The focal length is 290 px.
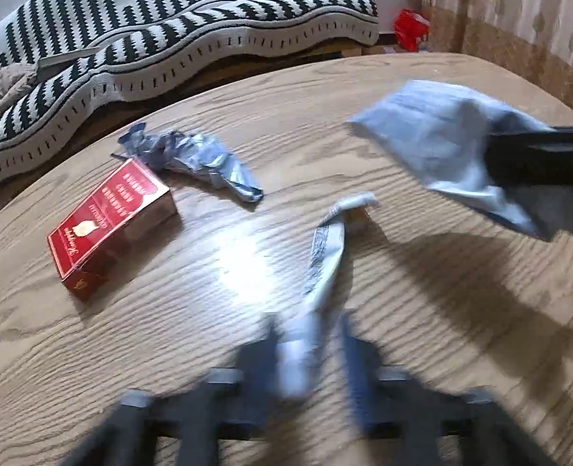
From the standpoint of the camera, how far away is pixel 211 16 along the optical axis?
695 millimetres

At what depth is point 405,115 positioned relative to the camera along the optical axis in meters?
0.101

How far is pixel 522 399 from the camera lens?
0.285 ft

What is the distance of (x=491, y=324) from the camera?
0.377ft

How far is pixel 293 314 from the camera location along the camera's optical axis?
133 mm

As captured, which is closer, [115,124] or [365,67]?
[365,67]

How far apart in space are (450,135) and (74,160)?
0.351m

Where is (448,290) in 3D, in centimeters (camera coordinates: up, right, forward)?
(-2.9, 8.3, 13.1)

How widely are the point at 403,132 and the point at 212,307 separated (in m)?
0.118

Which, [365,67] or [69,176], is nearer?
[69,176]

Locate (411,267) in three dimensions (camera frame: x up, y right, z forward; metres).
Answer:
(-0.018, 0.065, 0.142)

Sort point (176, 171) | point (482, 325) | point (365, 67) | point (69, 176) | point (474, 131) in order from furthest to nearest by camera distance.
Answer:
point (365, 67) → point (69, 176) → point (176, 171) → point (482, 325) → point (474, 131)

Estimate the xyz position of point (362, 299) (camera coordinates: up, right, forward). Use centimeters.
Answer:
(-3.2, 3.6, 13.4)

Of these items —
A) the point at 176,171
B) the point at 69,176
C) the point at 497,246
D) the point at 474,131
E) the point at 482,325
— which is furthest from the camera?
the point at 69,176

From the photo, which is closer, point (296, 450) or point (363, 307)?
point (296, 450)

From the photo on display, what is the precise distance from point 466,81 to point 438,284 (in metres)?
0.346

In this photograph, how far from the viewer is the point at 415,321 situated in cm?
12.3

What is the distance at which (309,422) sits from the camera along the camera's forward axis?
0.101 m

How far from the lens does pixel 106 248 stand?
0.483ft

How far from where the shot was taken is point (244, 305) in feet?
0.453

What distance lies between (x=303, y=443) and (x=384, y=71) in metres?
0.388

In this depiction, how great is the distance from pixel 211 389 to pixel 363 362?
0.153 ft

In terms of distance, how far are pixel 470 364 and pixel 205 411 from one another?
11.5 centimetres
